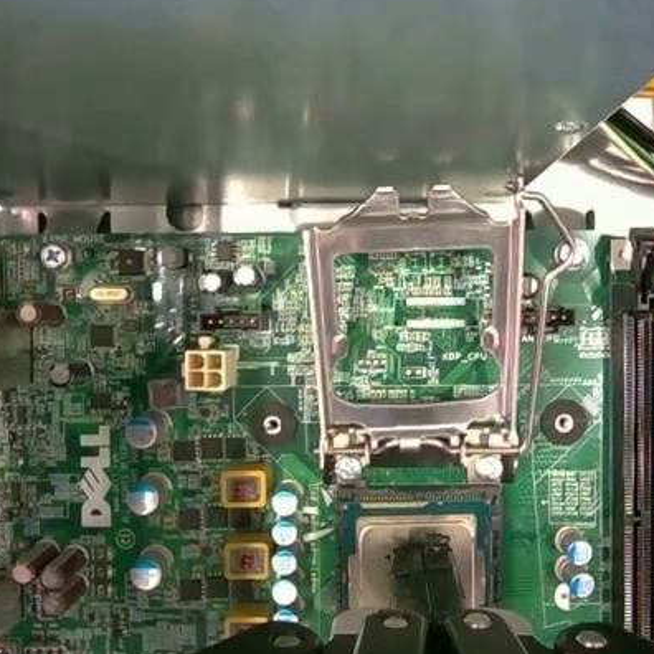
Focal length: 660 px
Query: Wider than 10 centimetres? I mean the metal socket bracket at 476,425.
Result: no
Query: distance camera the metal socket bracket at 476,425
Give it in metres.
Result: approximately 0.167 metres
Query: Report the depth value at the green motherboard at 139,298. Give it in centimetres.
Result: approximately 16.9 centimetres
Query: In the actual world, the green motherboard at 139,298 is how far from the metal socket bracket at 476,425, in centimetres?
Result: approximately 9.3 centimetres
